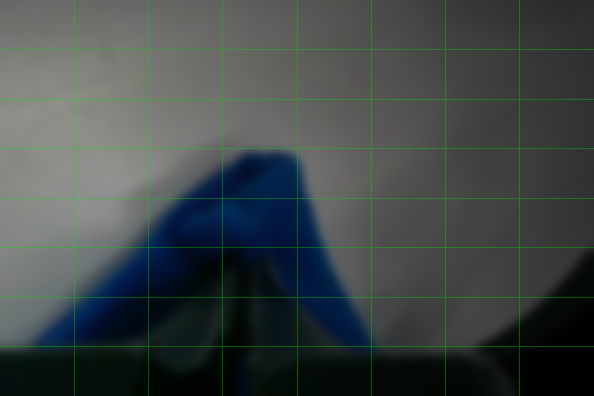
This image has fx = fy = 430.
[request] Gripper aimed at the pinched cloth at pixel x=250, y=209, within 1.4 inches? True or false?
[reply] True.
